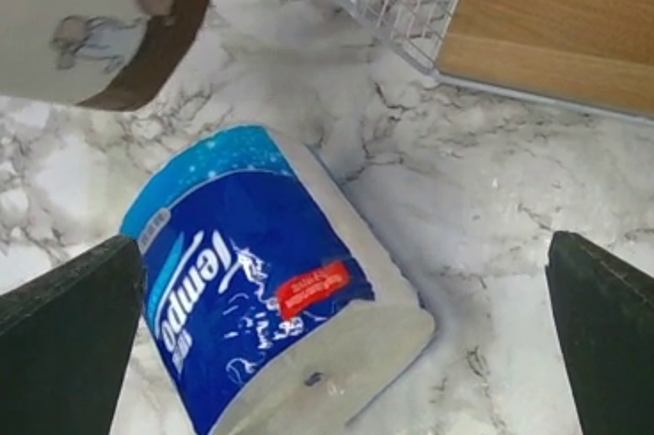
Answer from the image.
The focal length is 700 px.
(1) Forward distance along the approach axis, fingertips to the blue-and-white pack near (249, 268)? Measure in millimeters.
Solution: 60
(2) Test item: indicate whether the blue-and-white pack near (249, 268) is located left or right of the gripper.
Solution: left
